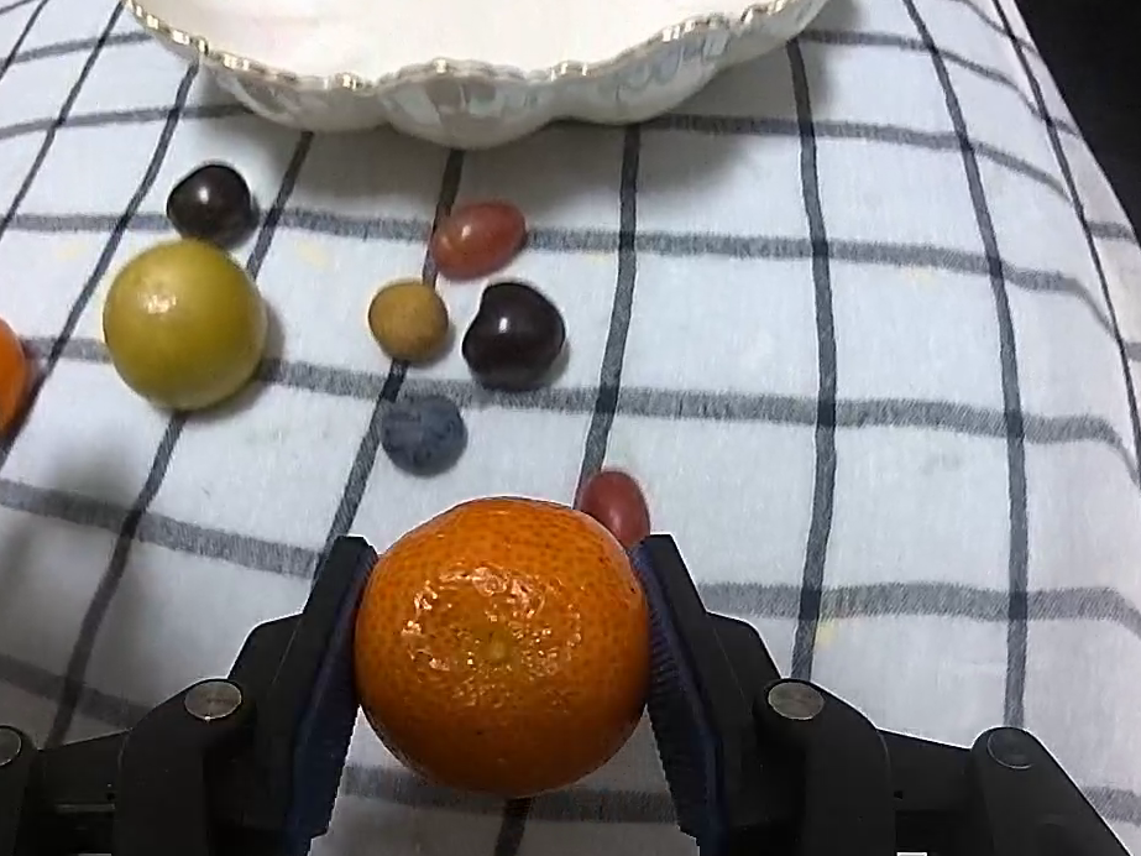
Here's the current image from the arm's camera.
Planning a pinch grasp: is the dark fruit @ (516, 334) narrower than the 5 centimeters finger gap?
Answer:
Yes
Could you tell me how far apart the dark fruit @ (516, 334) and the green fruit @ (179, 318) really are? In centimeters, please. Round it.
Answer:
9 centimeters
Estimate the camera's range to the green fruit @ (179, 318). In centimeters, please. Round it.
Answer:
19 centimeters
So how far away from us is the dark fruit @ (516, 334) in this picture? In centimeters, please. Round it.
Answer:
20 centimeters
